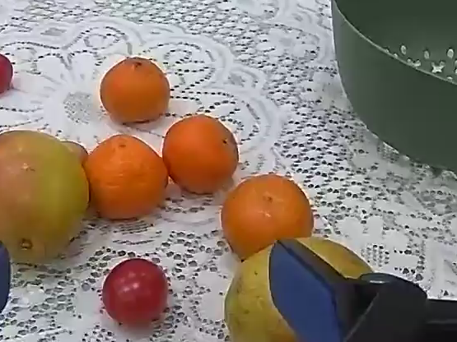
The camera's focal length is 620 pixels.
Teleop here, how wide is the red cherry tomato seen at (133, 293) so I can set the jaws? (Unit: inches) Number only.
1.2
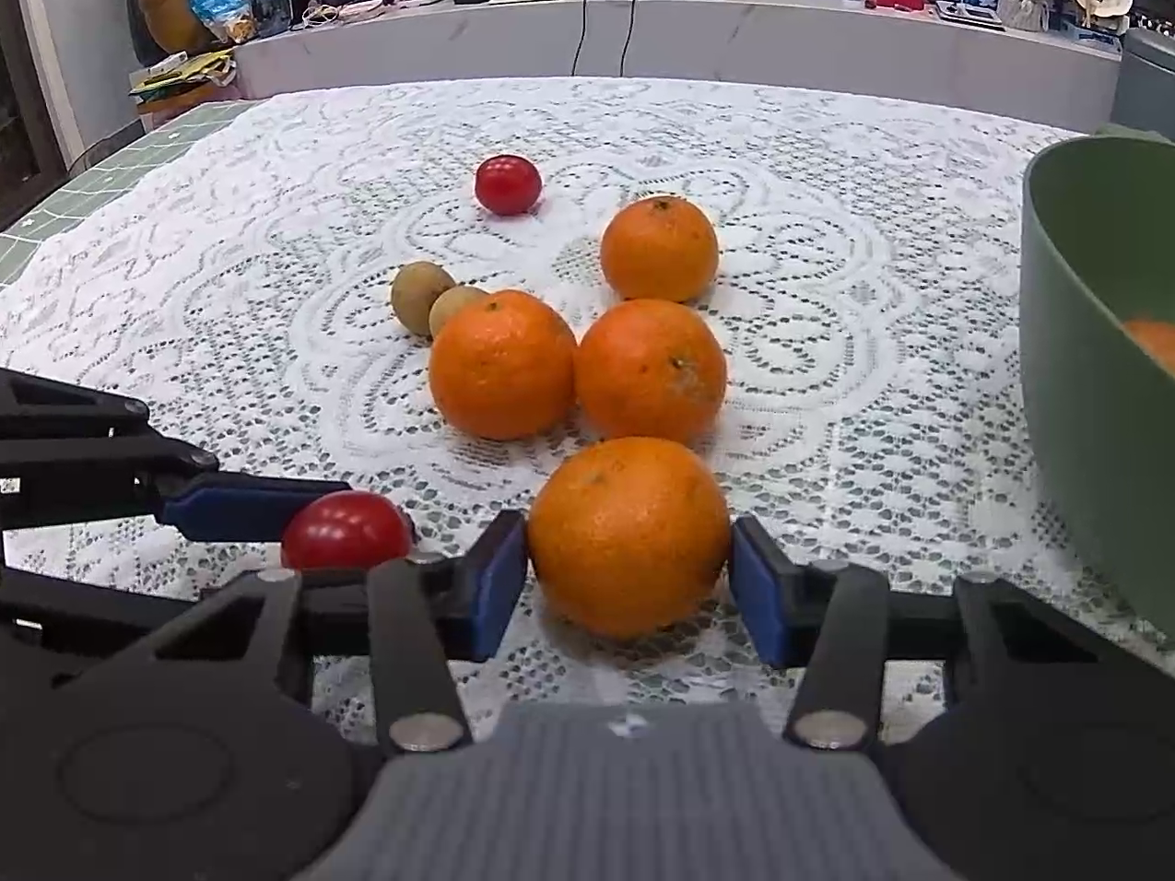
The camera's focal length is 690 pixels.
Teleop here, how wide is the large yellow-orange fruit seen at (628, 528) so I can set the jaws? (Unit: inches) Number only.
1.6
